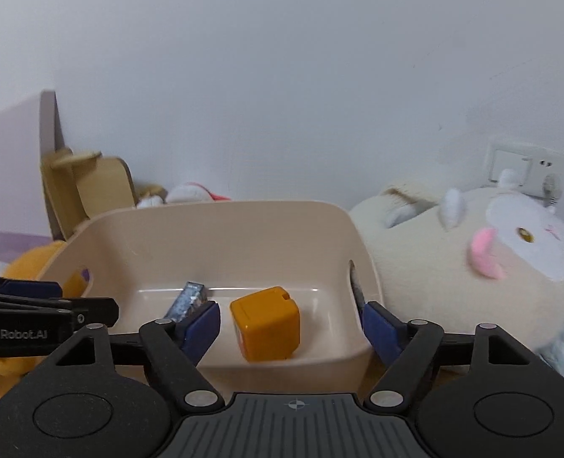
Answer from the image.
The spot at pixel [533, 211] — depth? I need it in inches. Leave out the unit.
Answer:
10.0
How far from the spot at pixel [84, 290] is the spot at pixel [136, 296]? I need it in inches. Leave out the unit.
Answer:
3.3
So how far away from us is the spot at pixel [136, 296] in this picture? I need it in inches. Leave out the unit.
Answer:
14.8
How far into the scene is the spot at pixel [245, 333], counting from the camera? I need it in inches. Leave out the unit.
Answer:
9.3
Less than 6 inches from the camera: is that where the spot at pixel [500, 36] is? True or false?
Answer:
False
